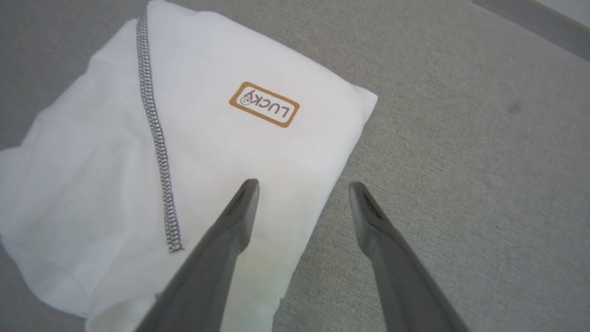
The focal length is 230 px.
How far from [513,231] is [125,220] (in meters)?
0.26

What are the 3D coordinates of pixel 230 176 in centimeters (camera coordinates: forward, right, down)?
(13.3, -3.8, 0.7)

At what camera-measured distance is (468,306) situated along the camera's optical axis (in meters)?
0.15

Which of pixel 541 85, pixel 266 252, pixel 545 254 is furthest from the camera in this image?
pixel 541 85

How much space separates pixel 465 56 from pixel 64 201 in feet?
1.07

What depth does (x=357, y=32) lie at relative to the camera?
200 millimetres

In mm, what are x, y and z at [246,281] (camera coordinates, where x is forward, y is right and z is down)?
(121, -26, 63)

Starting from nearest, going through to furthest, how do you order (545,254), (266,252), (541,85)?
(266,252), (545,254), (541,85)

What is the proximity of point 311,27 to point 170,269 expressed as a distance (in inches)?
8.19

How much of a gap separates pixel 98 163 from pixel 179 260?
0.249 ft

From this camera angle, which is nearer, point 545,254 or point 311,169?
point 311,169

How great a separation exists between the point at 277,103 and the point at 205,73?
0.169ft

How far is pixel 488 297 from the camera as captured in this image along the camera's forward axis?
5.96 inches

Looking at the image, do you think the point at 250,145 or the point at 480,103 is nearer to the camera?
the point at 250,145

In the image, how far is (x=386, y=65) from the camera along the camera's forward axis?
0.19 metres

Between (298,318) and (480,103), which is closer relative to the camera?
(298,318)

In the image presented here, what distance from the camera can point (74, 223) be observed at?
0.404 ft

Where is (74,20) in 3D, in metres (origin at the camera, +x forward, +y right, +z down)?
(0.183, -0.190, -0.124)

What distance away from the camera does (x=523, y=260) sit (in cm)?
15.9

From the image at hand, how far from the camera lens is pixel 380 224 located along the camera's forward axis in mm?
81

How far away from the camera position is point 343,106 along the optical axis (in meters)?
0.15

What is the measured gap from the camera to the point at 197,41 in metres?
0.15

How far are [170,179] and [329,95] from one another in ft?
0.36
